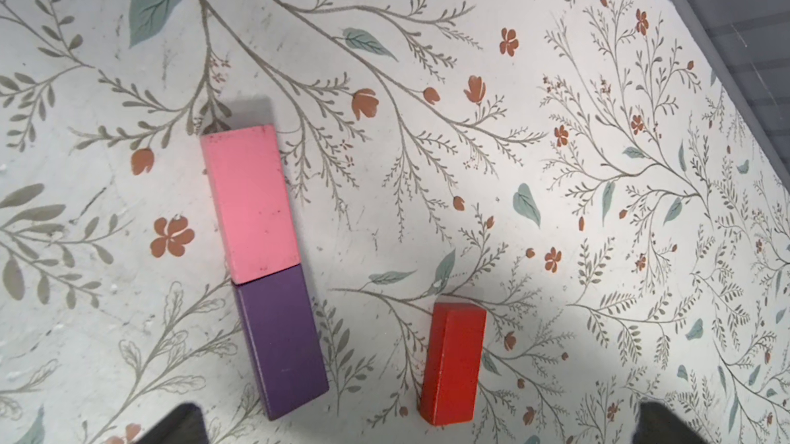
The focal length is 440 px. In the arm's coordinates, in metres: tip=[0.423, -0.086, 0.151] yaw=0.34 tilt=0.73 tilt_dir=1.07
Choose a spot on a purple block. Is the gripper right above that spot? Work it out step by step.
Purple block: pixel (280, 340)
Spot straight below the gripper: (268, 296)
Error right in the picture ~ 0.005 m
Error up in the picture ~ -0.019 m
Picture right, in the arm's axes = (cos(yaw), sin(yaw)) = (cos(0.34), sin(0.34)) = (0.943, 0.333)
Picture up, in the arm's axes = (-sin(yaw), cos(yaw)) = (-0.333, 0.943)
Move = error right * picture right + error up * picture up = 0.005 * (0.943, 0.333) + (-0.019) * (-0.333, 0.943) = (0.011, -0.016) m
Goal = tip + move = (0.423, -0.086) + (0.011, -0.016) = (0.434, -0.102) m
Length of the move = sqrt(0.011**2 + (-0.016)**2) = 0.019 m
Lined up (within 0.02 m)? 0.019 < 0.02, so yes
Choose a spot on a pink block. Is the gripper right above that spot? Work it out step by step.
Pink block: pixel (250, 201)
Spot straight below the gripper: (268, 296)
Error right in the picture ~ -0.008 m
Error up in the picture ~ 0.039 m
Picture right, in the arm's axes = (cos(yaw), sin(yaw)) = (cos(0.34), sin(0.34)) = (0.943, 0.333)
Picture up, in the arm's axes = (-sin(yaw), cos(yaw)) = (-0.333, 0.943)
Move = error right * picture right + error up * picture up = -0.008 * (0.943, 0.333) + 0.039 * (-0.333, 0.943) = (-0.021, 0.034) m
Goal = tip + move = (0.423, -0.086) + (-0.021, 0.034) = (0.402, -0.052) m
Length of the move = sqrt((-0.021)**2 + 0.034**2) = 0.040 m
Lined up (within 0.02 m)? 0.040 >= 0.02, so no
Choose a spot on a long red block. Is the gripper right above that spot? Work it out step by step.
Long red block: pixel (451, 363)
Spot straight below the gripper: (268, 296)
Error right in the picture ~ 0.099 m
Error up in the picture ~ -0.049 m
Picture right, in the arm's axes = (cos(yaw), sin(yaw)) = (cos(0.34), sin(0.34)) = (0.943, 0.333)
Picture up, in the arm's axes = (-sin(yaw), cos(yaw)) = (-0.333, 0.943)
Move = error right * picture right + error up * picture up = 0.099 * (0.943, 0.333) + (-0.049) * (-0.333, 0.943) = (0.110, -0.013) m
Goal = tip + move = (0.423, -0.086) + (0.110, -0.013) = (0.533, -0.099) m
Length of the move = sqrt(0.110**2 + (-0.013)**2) = 0.111 m
Lined up (within 0.02 m)? 0.111 >= 0.02, so no
